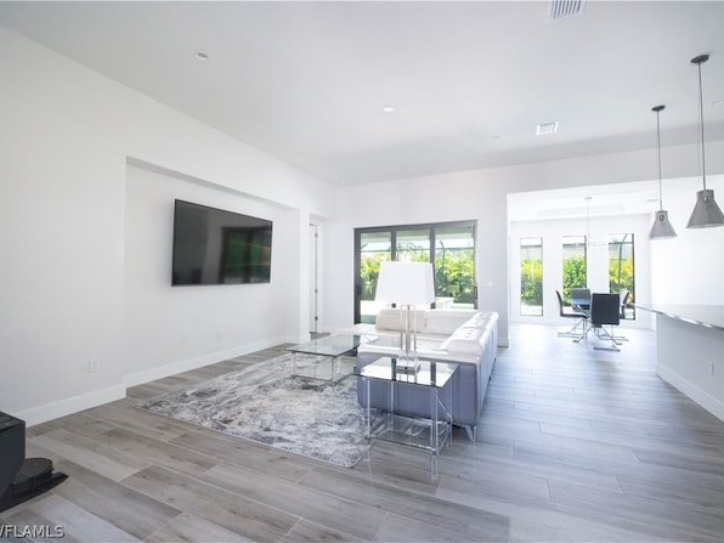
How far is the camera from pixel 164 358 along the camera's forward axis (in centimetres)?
429

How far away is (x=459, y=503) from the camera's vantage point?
190 centimetres

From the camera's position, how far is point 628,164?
5.37m

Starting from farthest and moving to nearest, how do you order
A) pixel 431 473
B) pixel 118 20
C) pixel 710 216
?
pixel 710 216
pixel 118 20
pixel 431 473

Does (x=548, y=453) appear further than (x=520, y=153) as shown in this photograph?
No

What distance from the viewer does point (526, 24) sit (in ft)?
8.67

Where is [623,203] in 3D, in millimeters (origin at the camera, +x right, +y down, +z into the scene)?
(5796, -1506, 7490)

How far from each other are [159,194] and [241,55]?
2.11 meters

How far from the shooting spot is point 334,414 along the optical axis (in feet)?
10.1

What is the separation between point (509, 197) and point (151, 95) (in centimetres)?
584

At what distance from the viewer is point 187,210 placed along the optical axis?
4411mm

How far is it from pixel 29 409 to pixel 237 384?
1.72 m

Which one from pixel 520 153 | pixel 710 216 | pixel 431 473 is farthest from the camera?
pixel 520 153

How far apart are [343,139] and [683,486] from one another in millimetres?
4807

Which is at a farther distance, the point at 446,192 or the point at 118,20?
the point at 446,192

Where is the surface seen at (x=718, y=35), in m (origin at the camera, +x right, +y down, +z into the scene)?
(2.92, -1.93, 2.76)

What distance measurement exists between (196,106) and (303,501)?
4.12 metres

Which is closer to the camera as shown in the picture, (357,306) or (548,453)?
(548,453)

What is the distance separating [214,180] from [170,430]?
10.2ft

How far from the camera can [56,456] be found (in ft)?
7.91

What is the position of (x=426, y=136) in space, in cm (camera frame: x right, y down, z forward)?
(92, -190, 480)

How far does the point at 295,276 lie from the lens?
626 centimetres

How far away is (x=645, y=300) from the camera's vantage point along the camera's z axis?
8480mm
